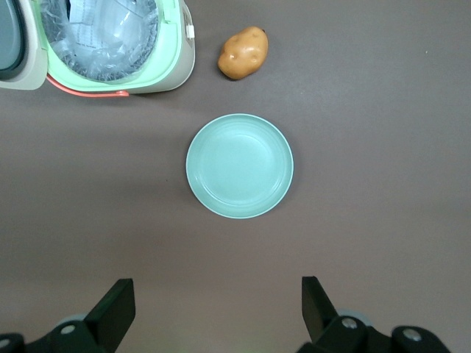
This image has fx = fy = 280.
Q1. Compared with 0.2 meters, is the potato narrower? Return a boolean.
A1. true

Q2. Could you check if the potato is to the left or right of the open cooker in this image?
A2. right

